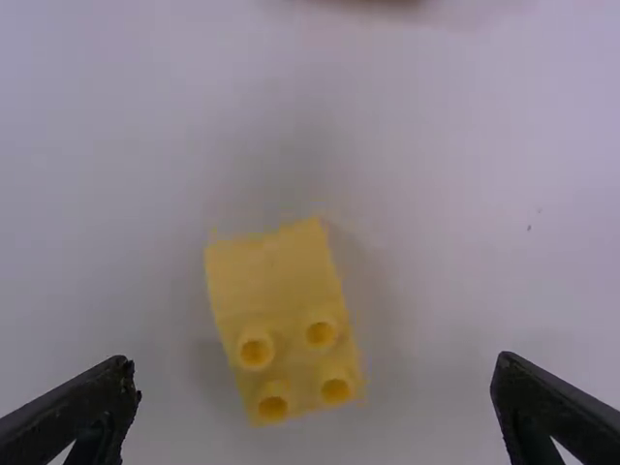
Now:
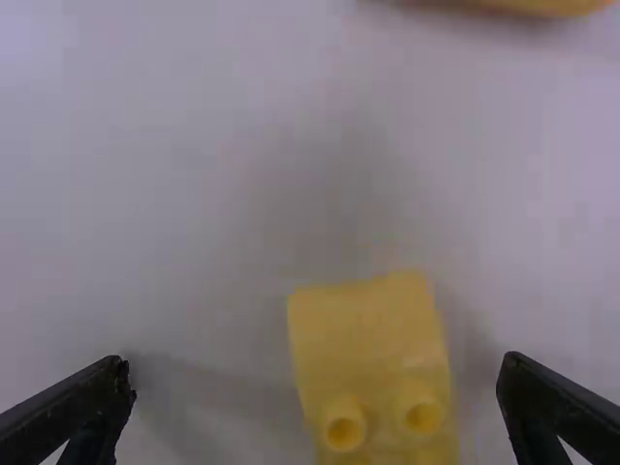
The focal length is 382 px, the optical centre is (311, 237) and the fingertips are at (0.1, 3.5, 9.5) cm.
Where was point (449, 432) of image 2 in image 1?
[350, 347]
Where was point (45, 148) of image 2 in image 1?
out of view
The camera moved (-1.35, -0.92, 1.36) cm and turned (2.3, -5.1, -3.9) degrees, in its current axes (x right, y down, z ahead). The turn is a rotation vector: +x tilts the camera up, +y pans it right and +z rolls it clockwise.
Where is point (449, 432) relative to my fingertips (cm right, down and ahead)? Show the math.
Match in image 1: (350, 347)
Lens distortion: small
With the camera's turn undone = (350, 347) rotated by (-2.3, 5.1, 3.9) degrees = (377, 369)
Disparity in x = 377 − 449 = -72 px
Pixels from centre = 377 − 311 = 66 px
Depth = (focal length × move right − pixels from centre × move ahead) / disparity = (382 × (-1.35) − 66 × 1.36) / (-72) = (-515.7 − 89.76) / (-72) = -605.46 / (-72) = 8.4 cm
Right of the camera = (x − centre x) × depth / focal length = (449 − 311) × 8.4 / 382 = 3.0 cm
Down from the camera = (y − centre y) × depth / focal length = (432 − 237) × 8.4 / 382 = 4.3 cm
From the fingertips = (right, down, depth) − fingertips = (3.0, 4.3, 8.4) − (0.1, 3.5, 9.5) = (2.9, 0.8, -1.1) cm
Between the fingers? maybe
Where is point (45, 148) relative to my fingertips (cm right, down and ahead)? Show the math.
Match in image 1: out of view, so can't triangulate
Depth by eye ≈ 8.7 cm
Right of the camera ≈ -6.2 cm
Down from the camera ≈ -2.0 cm
From the fingertips = (right, down, depth) − fingertips = (-6.2, -2.0, 8.7) − (0.1, 3.5, 9.5) = (-6.3, -5.5, -0.8) cm
Between the fingers? no
